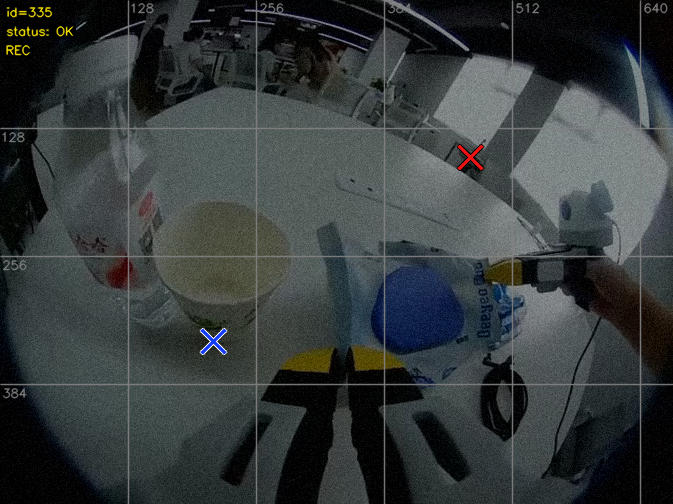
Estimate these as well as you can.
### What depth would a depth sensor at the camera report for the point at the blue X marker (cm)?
12.7 cm.

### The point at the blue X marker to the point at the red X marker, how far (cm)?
316.1 cm.

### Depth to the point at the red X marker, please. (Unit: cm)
239.0 cm.

